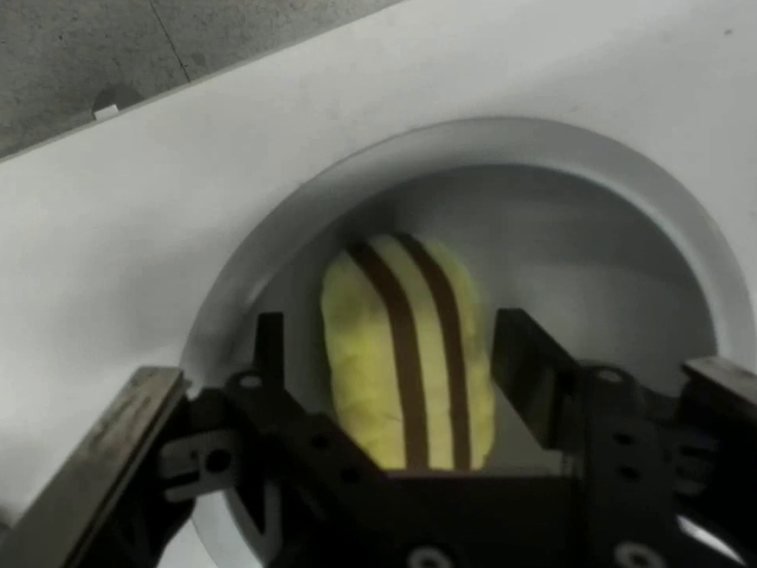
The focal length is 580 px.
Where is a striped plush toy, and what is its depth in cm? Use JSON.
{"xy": [408, 355], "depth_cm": 15.0}
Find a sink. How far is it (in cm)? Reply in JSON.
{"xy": [497, 142], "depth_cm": 14.7}
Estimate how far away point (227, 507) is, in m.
0.157
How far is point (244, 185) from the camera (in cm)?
14.6
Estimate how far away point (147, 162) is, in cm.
14.2
